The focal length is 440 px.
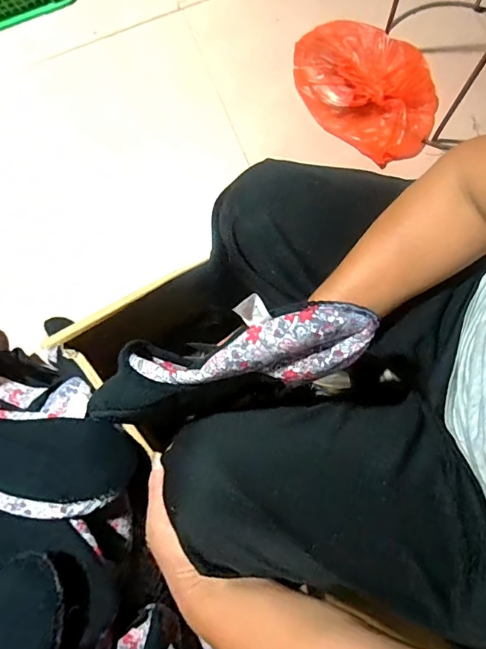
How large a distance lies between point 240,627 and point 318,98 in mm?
827

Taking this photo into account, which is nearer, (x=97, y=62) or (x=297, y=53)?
(x=297, y=53)

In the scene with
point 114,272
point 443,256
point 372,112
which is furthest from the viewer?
point 114,272

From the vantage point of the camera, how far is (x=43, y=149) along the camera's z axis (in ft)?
3.666

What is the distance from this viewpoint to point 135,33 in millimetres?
971

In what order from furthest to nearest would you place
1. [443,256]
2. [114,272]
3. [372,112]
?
[114,272], [372,112], [443,256]

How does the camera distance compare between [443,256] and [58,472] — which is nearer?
[443,256]

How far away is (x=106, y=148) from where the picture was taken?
1.121 m

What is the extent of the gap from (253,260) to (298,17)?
0.782m

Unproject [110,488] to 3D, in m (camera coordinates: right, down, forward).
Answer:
(-0.139, 0.170, 0.559)

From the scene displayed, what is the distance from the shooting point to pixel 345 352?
13.89 inches

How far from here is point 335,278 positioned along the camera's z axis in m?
0.434

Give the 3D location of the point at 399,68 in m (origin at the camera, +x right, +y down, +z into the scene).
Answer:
(0.309, -0.506, 0.769)

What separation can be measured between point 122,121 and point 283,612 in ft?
3.486

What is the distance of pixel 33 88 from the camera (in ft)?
3.460

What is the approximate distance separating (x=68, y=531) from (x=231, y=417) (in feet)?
0.801

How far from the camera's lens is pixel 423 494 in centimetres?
39.5

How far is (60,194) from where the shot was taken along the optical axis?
1.155 metres

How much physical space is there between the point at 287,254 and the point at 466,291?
18.5cm

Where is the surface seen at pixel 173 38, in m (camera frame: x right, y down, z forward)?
(-0.162, -0.670, 0.958)

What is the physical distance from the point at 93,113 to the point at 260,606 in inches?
42.65

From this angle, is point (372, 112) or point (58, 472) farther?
point (372, 112)

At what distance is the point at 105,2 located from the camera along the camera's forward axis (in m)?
1.004
